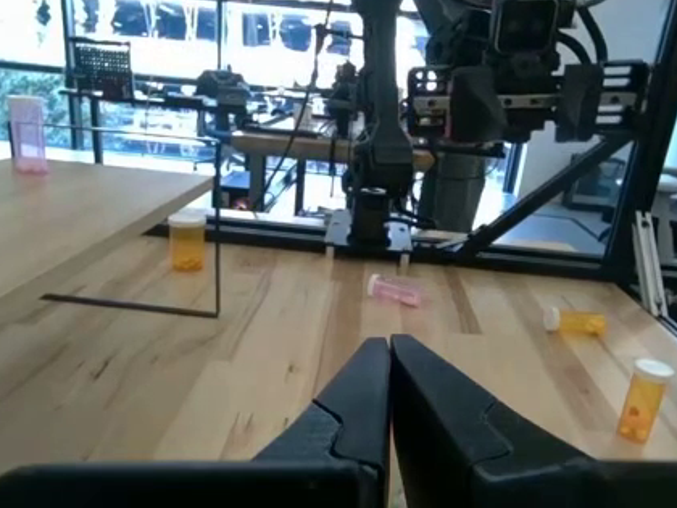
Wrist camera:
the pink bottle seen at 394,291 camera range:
63.8cm
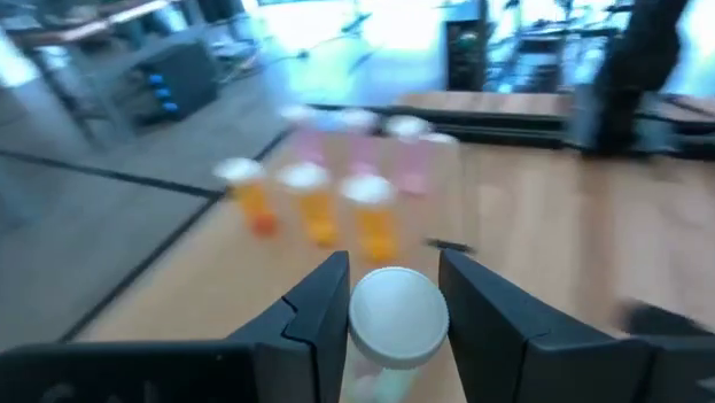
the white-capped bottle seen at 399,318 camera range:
9.8cm
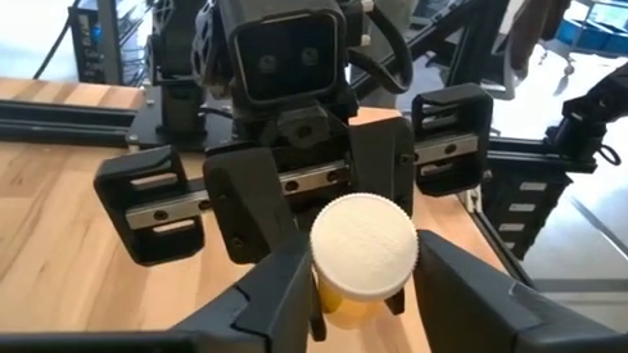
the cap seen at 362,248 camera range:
9.3cm
